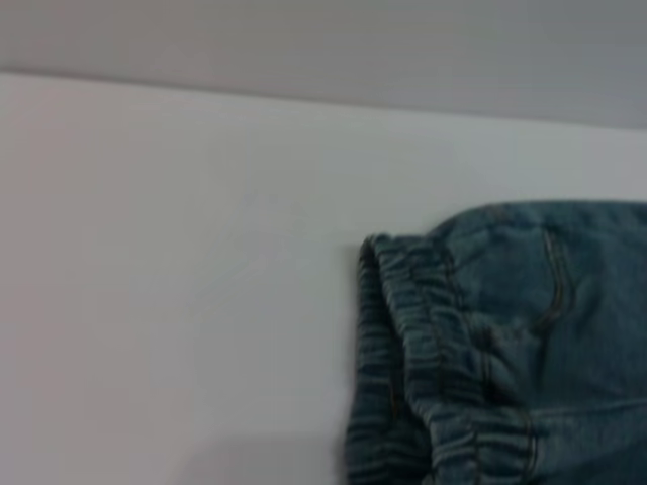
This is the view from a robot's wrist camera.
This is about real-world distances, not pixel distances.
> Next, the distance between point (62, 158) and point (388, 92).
226 mm
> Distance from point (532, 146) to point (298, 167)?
177 mm
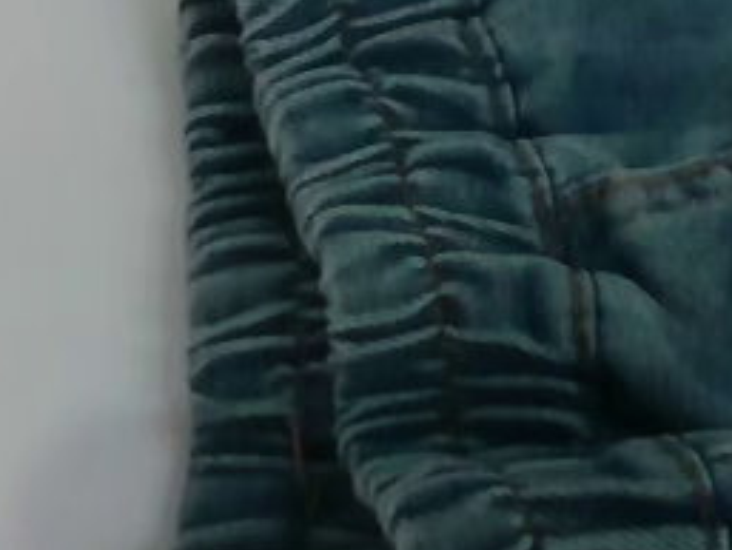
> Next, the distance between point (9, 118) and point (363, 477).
92 mm
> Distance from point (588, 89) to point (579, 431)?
67 mm
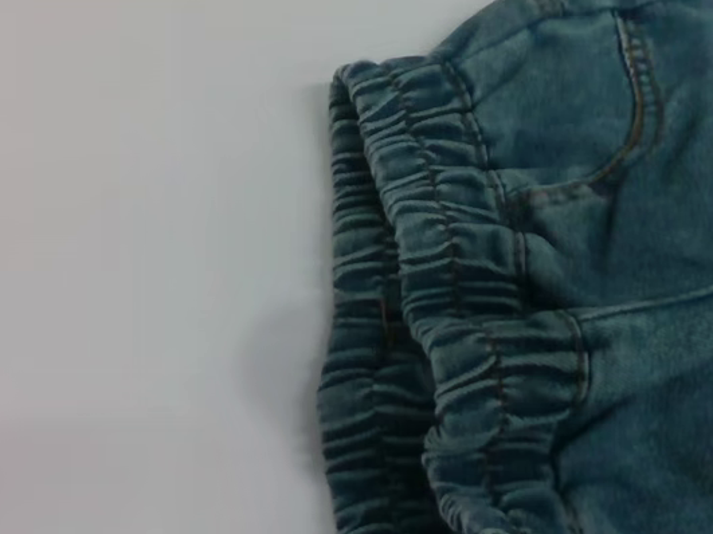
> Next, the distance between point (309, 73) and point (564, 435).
165 mm
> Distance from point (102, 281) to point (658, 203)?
196 mm
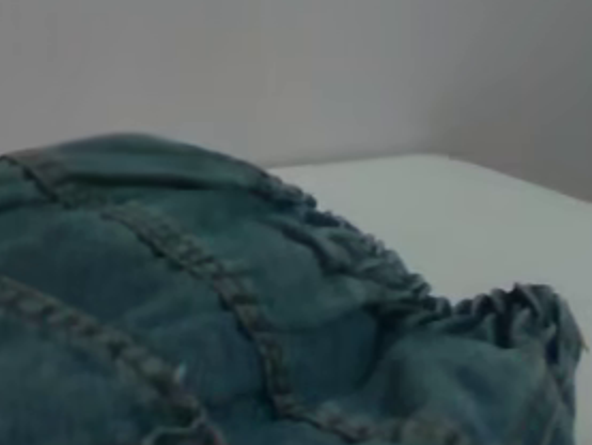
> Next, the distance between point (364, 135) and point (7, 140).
225 mm
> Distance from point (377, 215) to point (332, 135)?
87 mm
